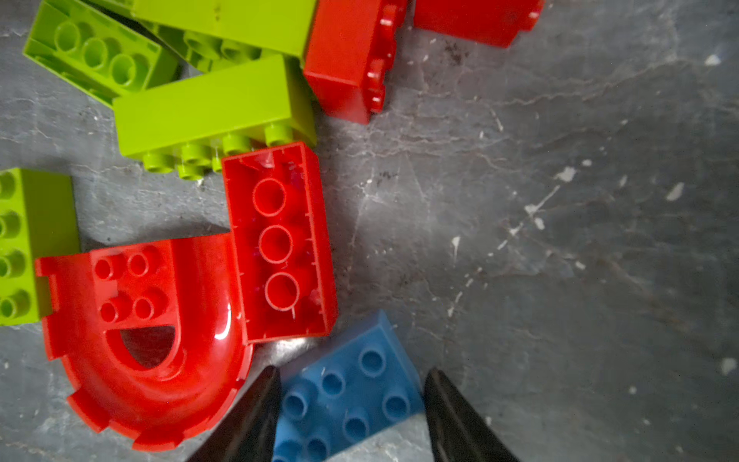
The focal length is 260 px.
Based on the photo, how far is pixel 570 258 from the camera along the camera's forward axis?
100 millimetres

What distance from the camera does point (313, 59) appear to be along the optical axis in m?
0.080

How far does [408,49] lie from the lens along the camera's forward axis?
106 mm

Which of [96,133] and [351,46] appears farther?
[96,133]

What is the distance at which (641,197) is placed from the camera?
0.097 meters

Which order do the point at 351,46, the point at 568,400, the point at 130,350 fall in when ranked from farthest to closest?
1. the point at 130,350
2. the point at 568,400
3. the point at 351,46

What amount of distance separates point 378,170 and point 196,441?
146 mm

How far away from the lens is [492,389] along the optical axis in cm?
10.5

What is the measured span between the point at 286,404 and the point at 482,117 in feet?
0.410

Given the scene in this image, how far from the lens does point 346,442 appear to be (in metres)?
0.090

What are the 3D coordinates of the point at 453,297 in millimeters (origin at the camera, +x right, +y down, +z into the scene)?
(40, 26, 106)

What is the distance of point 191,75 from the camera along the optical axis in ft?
0.393

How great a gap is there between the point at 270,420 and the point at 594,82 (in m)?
0.159

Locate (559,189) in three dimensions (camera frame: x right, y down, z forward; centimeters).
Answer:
(7.9, -1.5, 10.0)

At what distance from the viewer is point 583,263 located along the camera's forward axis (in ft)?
0.328

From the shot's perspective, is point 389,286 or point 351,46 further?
point 389,286

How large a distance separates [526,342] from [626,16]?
4.74 inches
